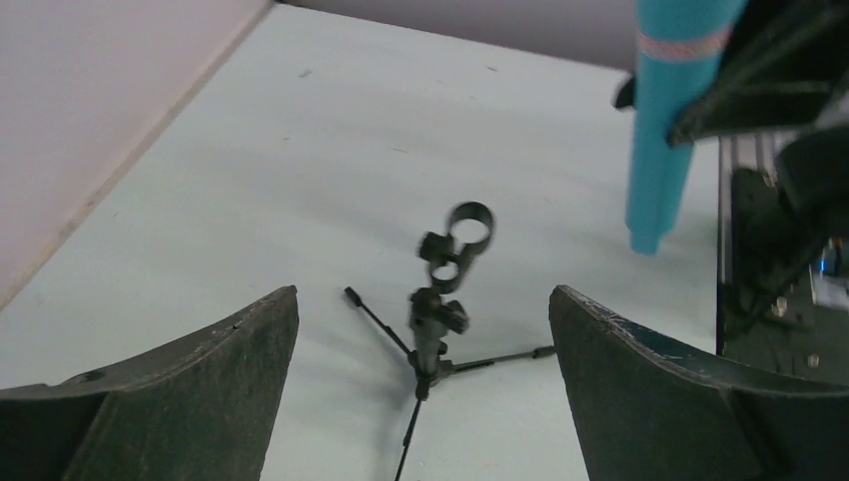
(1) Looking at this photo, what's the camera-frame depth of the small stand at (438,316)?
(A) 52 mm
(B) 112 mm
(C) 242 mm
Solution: C
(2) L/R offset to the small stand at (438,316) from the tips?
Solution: Right by 7 mm.
